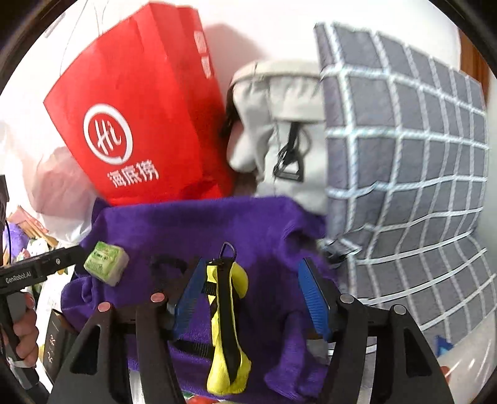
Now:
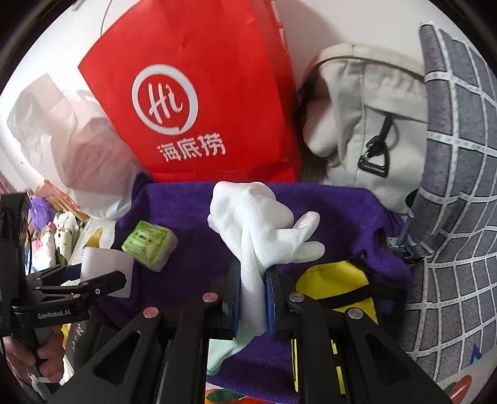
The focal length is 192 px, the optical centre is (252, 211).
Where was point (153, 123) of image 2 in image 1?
[101, 154]
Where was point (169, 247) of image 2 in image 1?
[121, 263]
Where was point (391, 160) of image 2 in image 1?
[306, 165]
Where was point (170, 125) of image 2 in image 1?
[114, 155]
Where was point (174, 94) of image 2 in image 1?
[114, 129]
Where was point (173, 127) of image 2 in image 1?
[116, 157]
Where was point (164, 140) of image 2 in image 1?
[111, 168]
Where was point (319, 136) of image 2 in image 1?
[237, 153]
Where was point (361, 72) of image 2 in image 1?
[266, 87]
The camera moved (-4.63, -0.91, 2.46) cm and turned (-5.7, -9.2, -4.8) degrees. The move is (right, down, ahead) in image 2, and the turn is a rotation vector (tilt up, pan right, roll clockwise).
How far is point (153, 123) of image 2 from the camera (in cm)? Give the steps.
Same point in image 1: (101, 154)
Lens distortion: too large to triangulate
Depth ≈ 18.2 cm
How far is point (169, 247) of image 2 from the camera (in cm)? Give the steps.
Same point in image 1: (121, 263)
Lens distortion: too large to triangulate
Depth ≈ 22.1 cm
